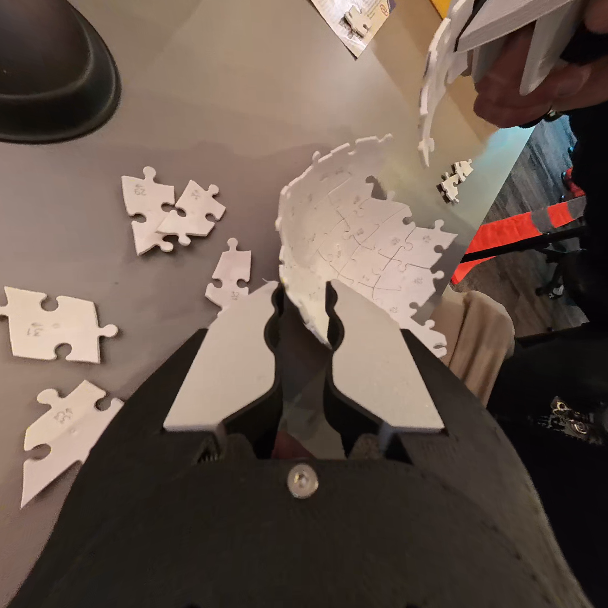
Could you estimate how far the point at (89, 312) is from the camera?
11.1 cm

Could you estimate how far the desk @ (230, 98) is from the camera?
16.9 cm

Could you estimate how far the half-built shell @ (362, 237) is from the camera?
17.2 cm

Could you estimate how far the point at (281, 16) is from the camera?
20.6 cm

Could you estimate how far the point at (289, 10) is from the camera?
21.2 cm

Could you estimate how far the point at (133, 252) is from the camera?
12.5 cm

